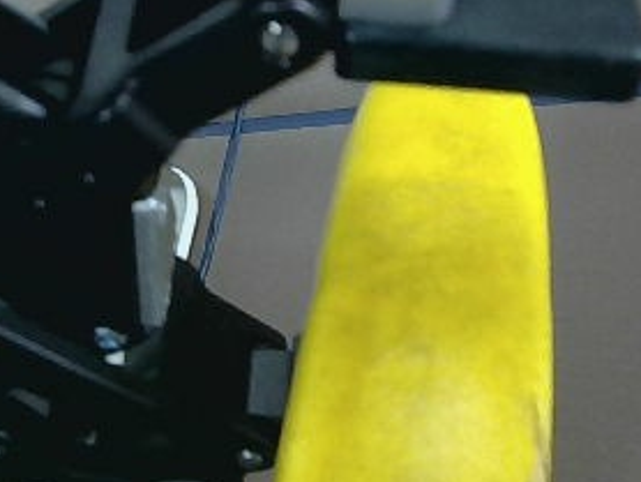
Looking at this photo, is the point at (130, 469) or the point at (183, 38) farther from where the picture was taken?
point at (130, 469)
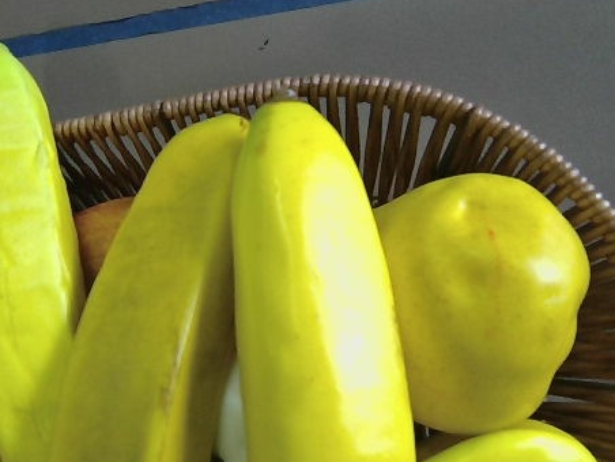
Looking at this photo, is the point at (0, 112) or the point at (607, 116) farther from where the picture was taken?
point at (607, 116)
